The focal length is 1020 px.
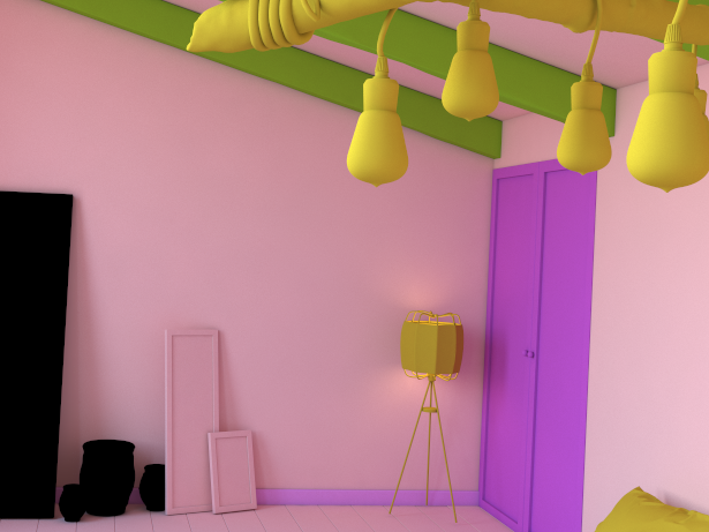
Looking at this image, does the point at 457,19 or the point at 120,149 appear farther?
the point at 120,149

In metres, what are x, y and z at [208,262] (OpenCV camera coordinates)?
(-1.07, -0.02, 7.44)

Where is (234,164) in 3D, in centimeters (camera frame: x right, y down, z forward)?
(-88, -75, 747)

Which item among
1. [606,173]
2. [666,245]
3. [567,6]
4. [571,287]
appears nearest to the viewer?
[567,6]

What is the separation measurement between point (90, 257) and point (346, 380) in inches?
82.8

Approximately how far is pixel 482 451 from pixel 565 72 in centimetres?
318

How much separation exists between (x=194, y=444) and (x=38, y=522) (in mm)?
1181

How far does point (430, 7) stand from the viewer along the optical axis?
5.61 metres

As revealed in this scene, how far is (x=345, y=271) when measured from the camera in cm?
769

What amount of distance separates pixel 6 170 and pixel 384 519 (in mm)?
3661

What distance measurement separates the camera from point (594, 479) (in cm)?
625

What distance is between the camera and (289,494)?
7621 millimetres

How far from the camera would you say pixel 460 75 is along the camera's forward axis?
5.96 ft

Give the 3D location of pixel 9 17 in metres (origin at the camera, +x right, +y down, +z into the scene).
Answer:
(-2.45, -1.76, 7.04)

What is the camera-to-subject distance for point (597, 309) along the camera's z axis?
627cm

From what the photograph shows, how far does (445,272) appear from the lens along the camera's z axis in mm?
7888

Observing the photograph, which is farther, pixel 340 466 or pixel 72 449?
pixel 340 466

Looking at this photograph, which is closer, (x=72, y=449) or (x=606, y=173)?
(x=606, y=173)

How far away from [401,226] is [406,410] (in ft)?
4.55

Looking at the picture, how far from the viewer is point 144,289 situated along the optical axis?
24.1ft

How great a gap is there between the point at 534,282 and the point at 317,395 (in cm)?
181

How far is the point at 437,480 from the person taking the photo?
792 cm

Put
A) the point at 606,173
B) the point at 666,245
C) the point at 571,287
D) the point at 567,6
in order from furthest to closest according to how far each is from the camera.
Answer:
the point at 571,287 > the point at 606,173 > the point at 666,245 > the point at 567,6
